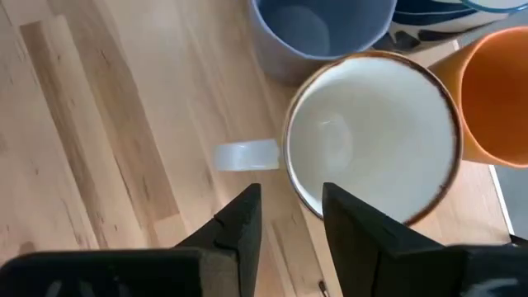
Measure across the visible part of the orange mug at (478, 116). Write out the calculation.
Physical size ≈ 7.7 cm
Edges: (478, 39), (478, 162)
Size in the image = 162 - 39 = 123 px
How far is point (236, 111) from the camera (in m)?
0.288
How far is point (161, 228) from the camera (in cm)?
28.1
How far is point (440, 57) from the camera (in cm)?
26.3
